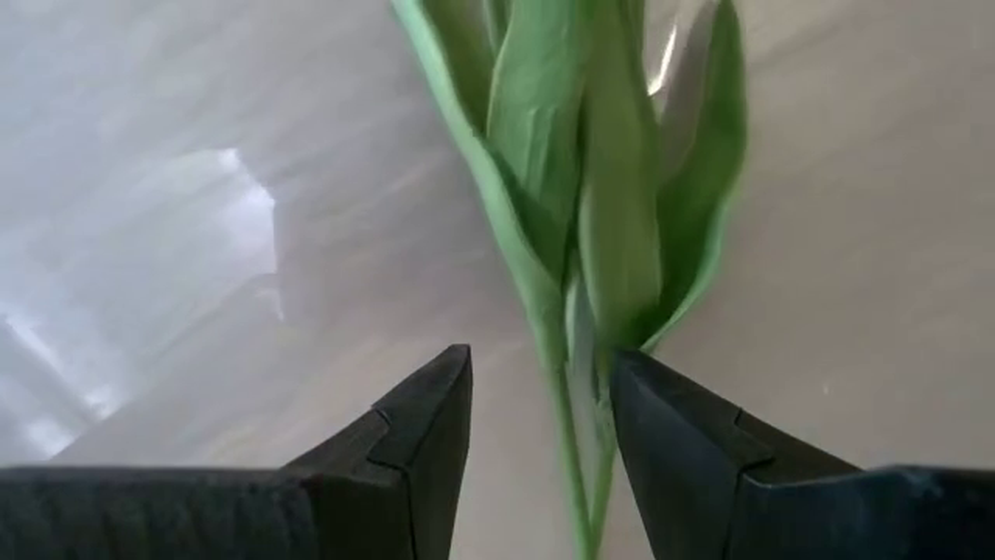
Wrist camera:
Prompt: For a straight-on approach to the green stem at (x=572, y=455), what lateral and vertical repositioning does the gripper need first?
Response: Correction is 8 mm to the right and 29 mm down.

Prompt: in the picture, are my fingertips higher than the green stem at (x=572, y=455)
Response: Yes.

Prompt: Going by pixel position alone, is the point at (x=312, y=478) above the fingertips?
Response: No.

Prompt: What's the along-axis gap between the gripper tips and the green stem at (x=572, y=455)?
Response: 9 mm.

